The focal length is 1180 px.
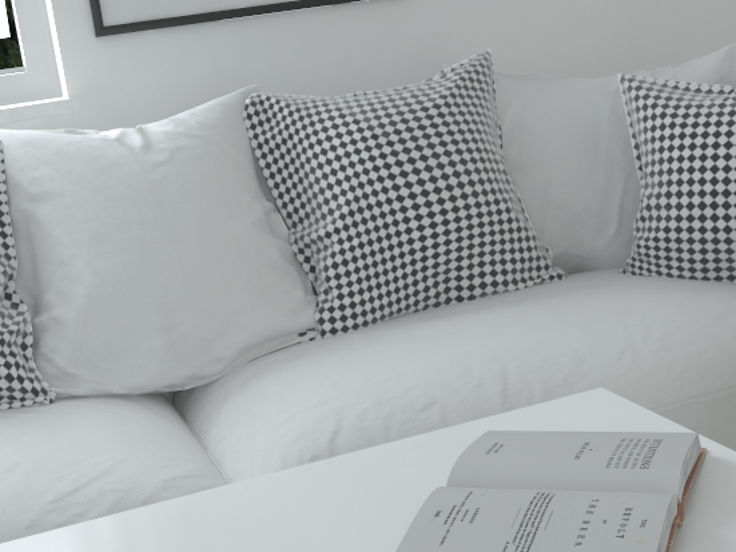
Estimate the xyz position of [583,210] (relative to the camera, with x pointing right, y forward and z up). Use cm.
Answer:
(42, 232, 13)

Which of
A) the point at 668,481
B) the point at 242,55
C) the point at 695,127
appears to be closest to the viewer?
the point at 668,481

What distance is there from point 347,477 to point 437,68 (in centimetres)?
162

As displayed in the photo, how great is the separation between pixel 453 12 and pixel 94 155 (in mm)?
1014

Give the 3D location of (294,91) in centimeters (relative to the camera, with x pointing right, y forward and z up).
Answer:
(-17, 264, 41)

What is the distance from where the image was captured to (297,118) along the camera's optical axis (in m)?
2.24

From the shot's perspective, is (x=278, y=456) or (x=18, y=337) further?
(x=18, y=337)

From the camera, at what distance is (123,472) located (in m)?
1.66

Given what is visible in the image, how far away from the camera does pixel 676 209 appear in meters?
2.13

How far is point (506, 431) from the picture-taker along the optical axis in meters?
1.30

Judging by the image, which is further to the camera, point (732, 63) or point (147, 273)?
point (732, 63)

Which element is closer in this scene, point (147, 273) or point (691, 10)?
point (147, 273)

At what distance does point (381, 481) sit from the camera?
1.28 m

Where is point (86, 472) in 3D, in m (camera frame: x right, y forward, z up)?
(-0.39, 1.65, -0.27)

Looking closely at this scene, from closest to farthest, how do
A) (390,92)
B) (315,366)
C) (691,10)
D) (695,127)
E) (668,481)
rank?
(668,481)
(315,366)
(695,127)
(390,92)
(691,10)

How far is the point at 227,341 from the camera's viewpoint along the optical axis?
205 centimetres

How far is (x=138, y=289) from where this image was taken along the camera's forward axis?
2009mm

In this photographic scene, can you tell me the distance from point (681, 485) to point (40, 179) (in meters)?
1.36

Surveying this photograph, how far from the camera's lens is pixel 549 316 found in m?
2.01

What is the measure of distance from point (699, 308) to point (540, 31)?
1.06 meters

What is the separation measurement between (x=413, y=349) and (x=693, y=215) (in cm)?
58

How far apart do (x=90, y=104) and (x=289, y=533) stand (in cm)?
154

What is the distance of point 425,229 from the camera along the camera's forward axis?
6.99 ft
